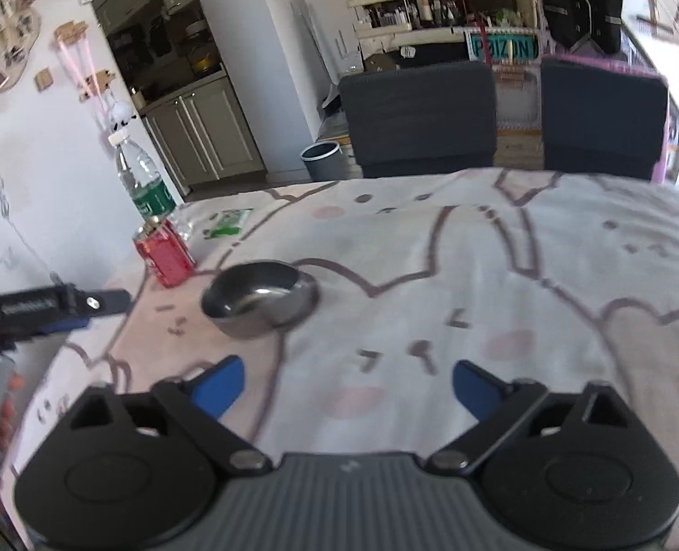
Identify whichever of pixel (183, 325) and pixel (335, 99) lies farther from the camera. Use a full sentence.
From the camera's viewpoint, the farther of pixel (183, 325) and pixel (335, 99) is pixel (335, 99).
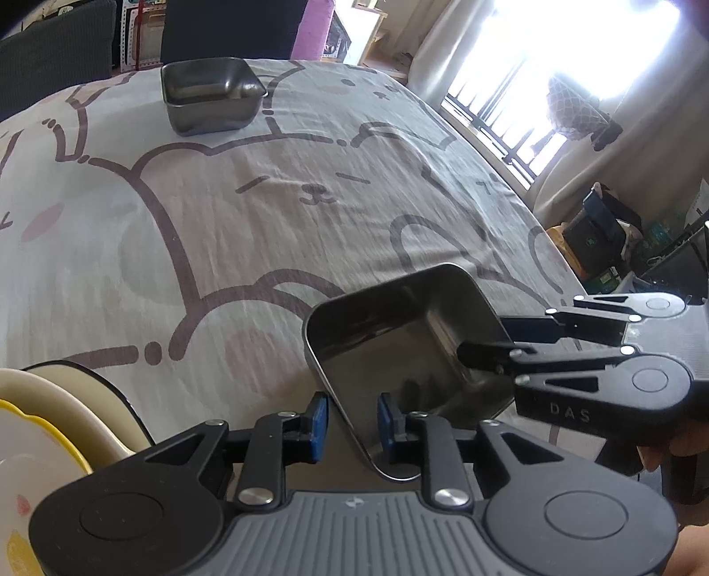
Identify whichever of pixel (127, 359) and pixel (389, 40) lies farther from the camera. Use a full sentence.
From the camera's viewpoint, the farther of pixel (127, 359) and pixel (389, 40) is pixel (389, 40).
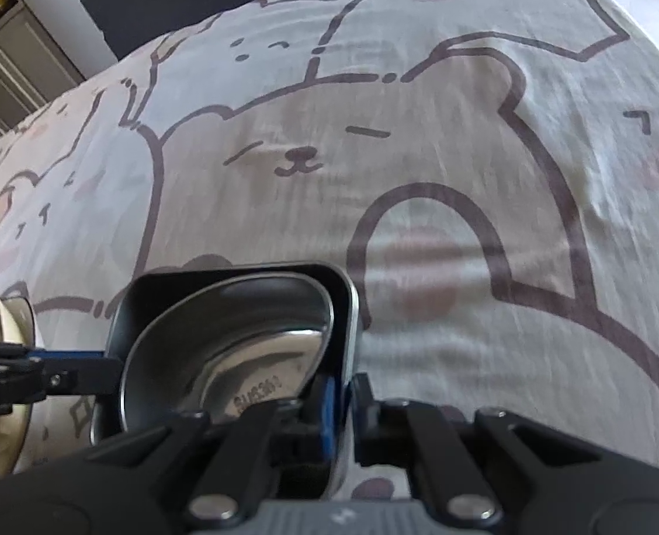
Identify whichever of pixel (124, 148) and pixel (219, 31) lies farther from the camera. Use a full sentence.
From the camera's viewpoint, the farther of pixel (124, 148) and pixel (219, 31) is pixel (219, 31).
